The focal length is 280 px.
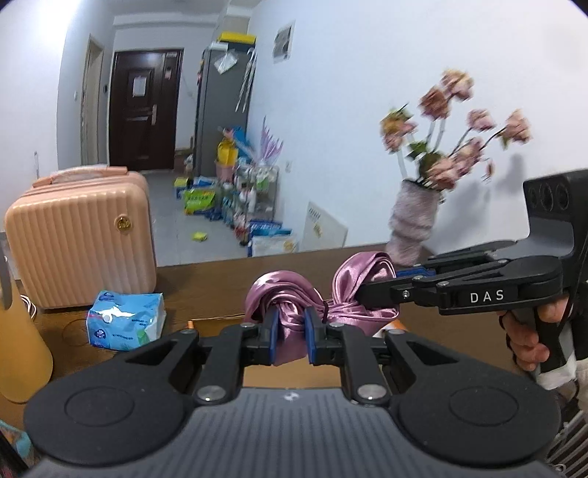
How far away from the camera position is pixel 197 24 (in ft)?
10.343

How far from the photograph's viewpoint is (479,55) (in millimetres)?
576

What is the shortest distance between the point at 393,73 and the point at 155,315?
3.969ft

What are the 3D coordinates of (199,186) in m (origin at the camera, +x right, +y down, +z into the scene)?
(-1.010, -0.627, 2.781)

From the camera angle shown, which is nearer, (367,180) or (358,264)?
(358,264)

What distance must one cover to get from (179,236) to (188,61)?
3217 mm

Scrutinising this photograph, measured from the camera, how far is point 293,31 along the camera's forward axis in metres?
1.669

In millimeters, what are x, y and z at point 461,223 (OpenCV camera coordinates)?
(563, -72, 794)

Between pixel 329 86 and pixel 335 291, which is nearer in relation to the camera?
pixel 335 291

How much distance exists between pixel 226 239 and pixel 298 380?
2098 millimetres

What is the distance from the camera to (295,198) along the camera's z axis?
1.929 m

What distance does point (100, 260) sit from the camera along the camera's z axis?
1.317ft

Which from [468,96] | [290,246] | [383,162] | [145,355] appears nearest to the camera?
[145,355]

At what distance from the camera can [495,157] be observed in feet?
2.086

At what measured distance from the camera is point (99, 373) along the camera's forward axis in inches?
2.16

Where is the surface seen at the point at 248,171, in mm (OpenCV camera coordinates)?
(-337, -556, 2021)

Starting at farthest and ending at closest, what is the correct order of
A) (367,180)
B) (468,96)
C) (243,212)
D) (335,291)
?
(243,212) > (367,180) > (468,96) > (335,291)

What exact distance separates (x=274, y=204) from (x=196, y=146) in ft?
4.230

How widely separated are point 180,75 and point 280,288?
4761 mm

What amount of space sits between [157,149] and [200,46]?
1.880 meters

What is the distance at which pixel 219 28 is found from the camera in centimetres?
287.1

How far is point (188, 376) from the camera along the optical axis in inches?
2.89

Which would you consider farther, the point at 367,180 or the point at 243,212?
the point at 243,212
